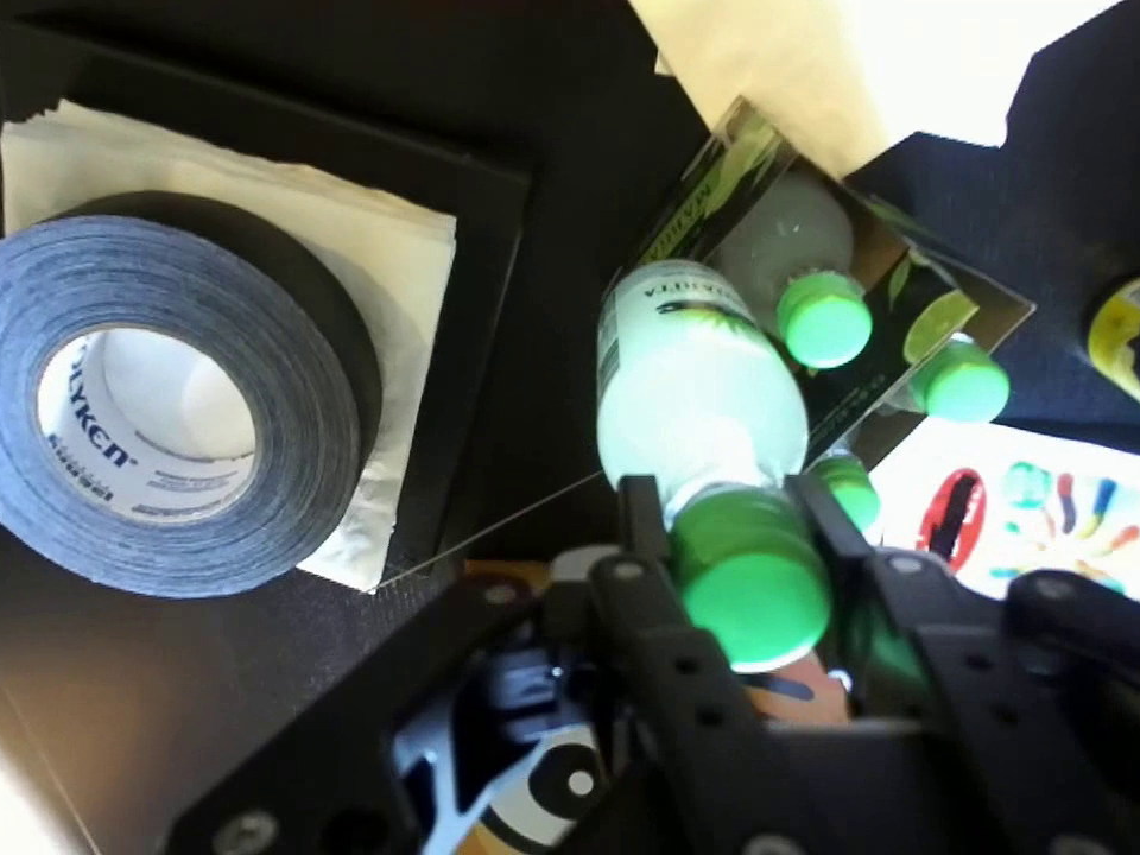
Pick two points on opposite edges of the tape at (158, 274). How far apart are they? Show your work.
True span ≈ 15.9 cm
Opposite edges: (76, 572), (224, 204)
Span in the image = √((224 − 76)² + (572 − 204)²) = 397 px
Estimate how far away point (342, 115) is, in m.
0.362
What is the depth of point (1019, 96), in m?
0.389
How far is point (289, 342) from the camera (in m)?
0.310
